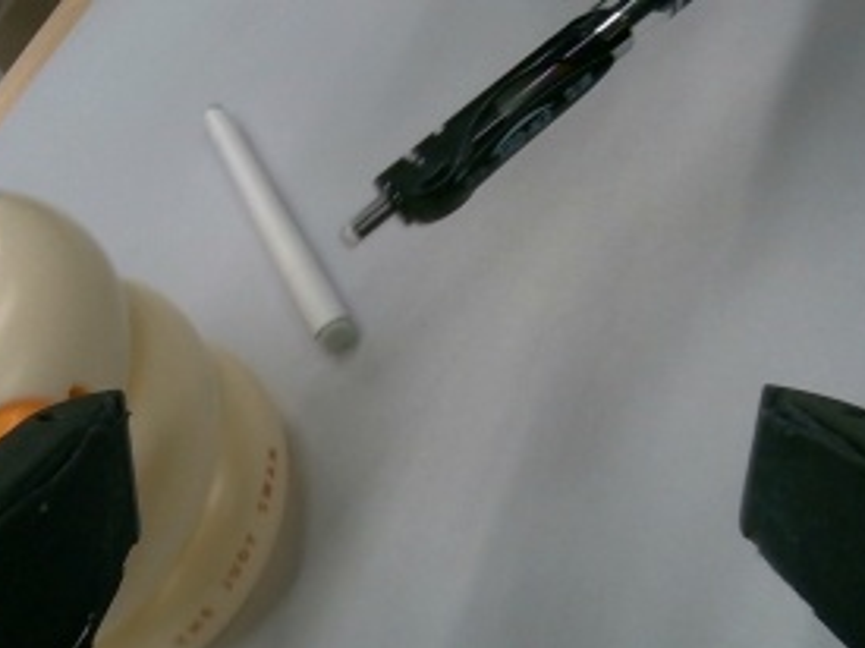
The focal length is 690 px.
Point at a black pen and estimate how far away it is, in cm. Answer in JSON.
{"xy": [435, 177], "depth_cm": 13.0}
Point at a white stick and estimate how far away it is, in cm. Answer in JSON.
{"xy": [325, 309], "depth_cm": 20.9}
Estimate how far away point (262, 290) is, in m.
0.24
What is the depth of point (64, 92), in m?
0.38
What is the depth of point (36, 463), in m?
0.07
